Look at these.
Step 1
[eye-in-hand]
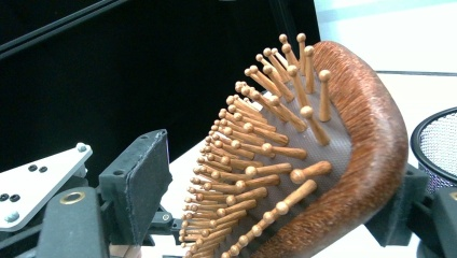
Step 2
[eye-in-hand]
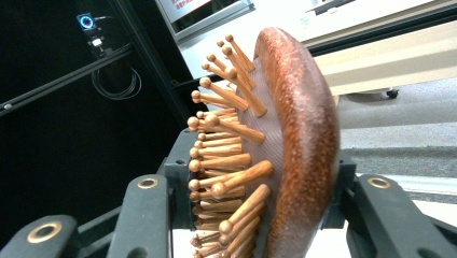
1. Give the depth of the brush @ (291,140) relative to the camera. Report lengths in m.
About 0.06 meters
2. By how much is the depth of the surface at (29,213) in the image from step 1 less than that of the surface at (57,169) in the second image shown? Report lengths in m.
0.97 meters
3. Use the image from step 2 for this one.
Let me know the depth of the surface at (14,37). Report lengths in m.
About 0.99 meters
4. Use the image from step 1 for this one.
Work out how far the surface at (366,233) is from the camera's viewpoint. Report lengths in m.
About 0.23 meters
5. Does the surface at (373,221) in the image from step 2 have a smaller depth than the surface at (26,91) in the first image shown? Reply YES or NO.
YES
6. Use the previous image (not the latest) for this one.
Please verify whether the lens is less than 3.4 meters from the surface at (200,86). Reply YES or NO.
YES
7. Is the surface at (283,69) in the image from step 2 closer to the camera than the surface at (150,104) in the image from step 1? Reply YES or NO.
YES
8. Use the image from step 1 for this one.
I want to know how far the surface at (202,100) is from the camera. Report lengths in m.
About 1.38 meters
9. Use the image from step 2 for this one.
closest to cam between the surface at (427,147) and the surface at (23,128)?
The surface at (23,128)
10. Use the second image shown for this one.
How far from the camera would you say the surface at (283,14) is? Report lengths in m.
About 1.18 meters
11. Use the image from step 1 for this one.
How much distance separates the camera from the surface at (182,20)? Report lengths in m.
About 1.21 meters
